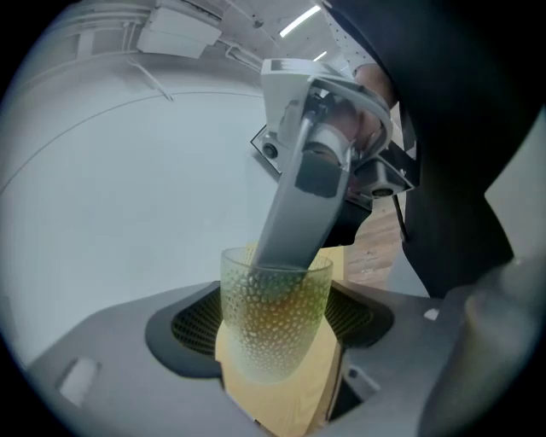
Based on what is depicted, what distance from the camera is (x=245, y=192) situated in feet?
3.032

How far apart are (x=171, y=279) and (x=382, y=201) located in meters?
1.681

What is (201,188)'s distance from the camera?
703 mm

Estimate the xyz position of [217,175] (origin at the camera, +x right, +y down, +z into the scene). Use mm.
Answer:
(-369, -285, 807)

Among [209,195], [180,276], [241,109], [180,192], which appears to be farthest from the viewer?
[241,109]

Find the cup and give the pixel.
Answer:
[242, 290]

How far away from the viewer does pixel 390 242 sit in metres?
0.743

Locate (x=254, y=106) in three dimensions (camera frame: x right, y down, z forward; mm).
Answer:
(-274, -1699, 1590)

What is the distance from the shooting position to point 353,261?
0.885m

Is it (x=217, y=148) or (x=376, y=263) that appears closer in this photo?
(x=376, y=263)

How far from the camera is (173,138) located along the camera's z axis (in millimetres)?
641

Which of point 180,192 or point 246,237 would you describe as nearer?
point 180,192

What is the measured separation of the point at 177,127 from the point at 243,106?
112.3cm

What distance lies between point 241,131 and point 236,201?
32.65 inches

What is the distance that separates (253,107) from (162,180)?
1.789 metres

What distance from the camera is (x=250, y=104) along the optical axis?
1.520 meters

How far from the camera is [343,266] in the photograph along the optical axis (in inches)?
9.97

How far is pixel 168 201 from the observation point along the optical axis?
0.551m
